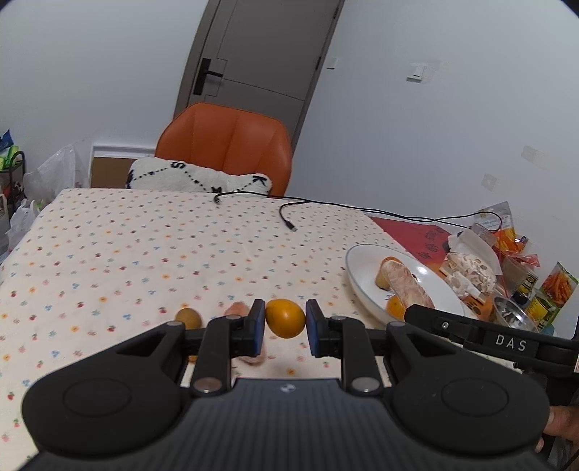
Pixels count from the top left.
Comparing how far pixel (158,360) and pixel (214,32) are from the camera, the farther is pixel (214,32).
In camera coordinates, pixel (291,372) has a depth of 0.23 m.
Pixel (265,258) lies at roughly 0.38 m from the camera.
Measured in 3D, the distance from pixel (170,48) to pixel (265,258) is 1.52 m.
